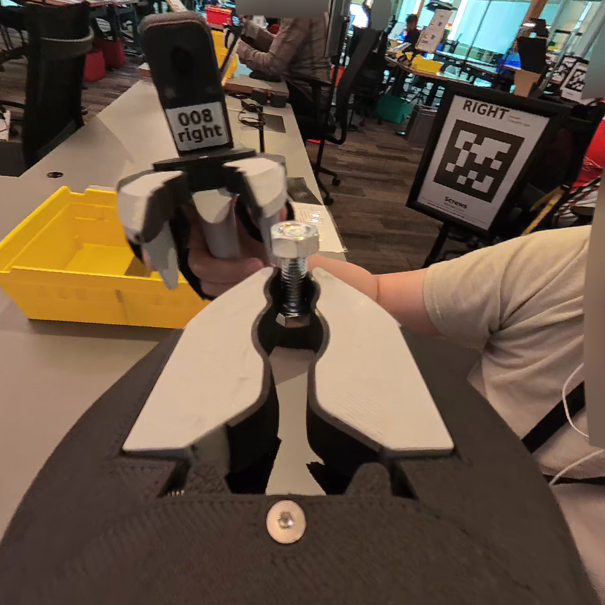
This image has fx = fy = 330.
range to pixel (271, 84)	176 centimeters
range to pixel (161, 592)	4 centimeters
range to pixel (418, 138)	404 centimeters
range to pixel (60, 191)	50 centimeters
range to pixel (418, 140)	405 centimeters
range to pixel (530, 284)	36 centimeters
